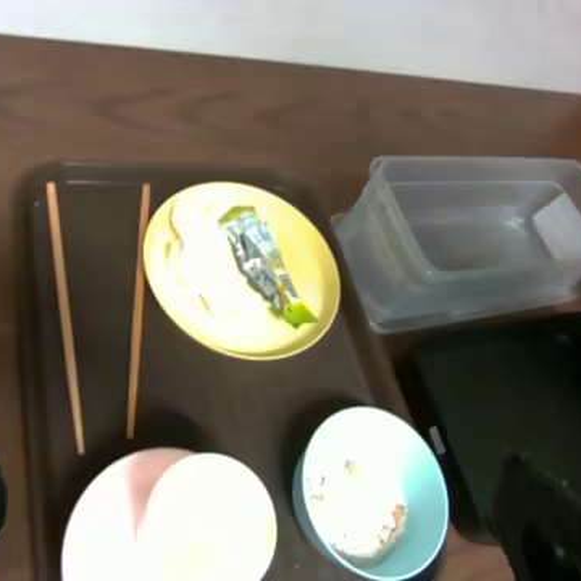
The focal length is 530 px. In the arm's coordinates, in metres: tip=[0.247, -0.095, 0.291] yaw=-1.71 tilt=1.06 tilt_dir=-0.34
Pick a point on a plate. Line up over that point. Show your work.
Plate: at (108, 509)
Going straight down, the gripper lands at: (86, 579)
Gap right in the picture ≈ 0.006 m
Gap up in the picture ≈ 0.038 m
Picture right, in the arm's axes = (cos(yaw), sin(yaw)) = (cos(-1.71), sin(-1.71)) = (-0.139, -0.990)
Picture up, in the arm's axes = (-sin(yaw), cos(yaw)) = (0.990, -0.139)
Move = gap right × picture right + gap up × picture up = 0.006 × (-0.139, -0.990) + 0.038 × (0.990, -0.139) = (0.037, -0.011) m
Target = tip + move = (0.247, -0.095) + (0.037, -0.011) = (0.284, -0.106) m
Length of the move = √(0.037² + (-0.011)²) = 0.039 m
Lined up before the move (within 0.02 m)? 0.039 ≥ 0.02, so no
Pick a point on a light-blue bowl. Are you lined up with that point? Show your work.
Light-blue bowl: at (360, 433)
Going straight down, the gripper lands at: (86, 579)
Gap right in the picture ≈ 0.195 m
Gap up in the picture ≈ 0.107 m
Picture right, in the arm's axes = (cos(yaw), sin(yaw)) = (cos(-1.71), sin(-1.71)) = (-0.139, -0.990)
Picture up, in the arm's axes = (-sin(yaw), cos(yaw)) = (0.990, -0.139)
Move = gap right × picture right + gap up × picture up = 0.195 × (-0.139, -0.990) + 0.107 × (0.990, -0.139) = (0.079, -0.208) m
Target = tip + move = (0.247, -0.095) + (0.079, -0.208) = (0.326, -0.303) m
Length of the move = √(0.079² + (-0.208)²) = 0.222 m
Lined up (within 0.02 m)? 0.222 ≥ 0.02, so no
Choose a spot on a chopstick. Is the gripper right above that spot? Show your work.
Chopstick: at (52, 191)
Going straight down, the gripper lands at: (86, 579)
Gap right in the picture ≈ -0.079 m
Gap up in the picture ≈ 0.299 m
Picture right, in the arm's axes = (cos(yaw), sin(yaw)) = (cos(-1.71), sin(-1.71)) = (-0.139, -0.990)
Picture up, in the arm's axes = (-sin(yaw), cos(yaw)) = (0.990, -0.139)
Move = gap right × picture right + gap up × picture up = -0.079 × (-0.139, -0.990) + 0.299 × (0.990, -0.139) = (0.307, 0.037) m
Target = tip + move = (0.247, -0.095) + (0.307, 0.037) = (0.554, -0.058) m
Length of the move = √(0.307² + 0.037²) = 0.309 m
Lined up (within 0.02 m)? 0.309 ≥ 0.02, so no
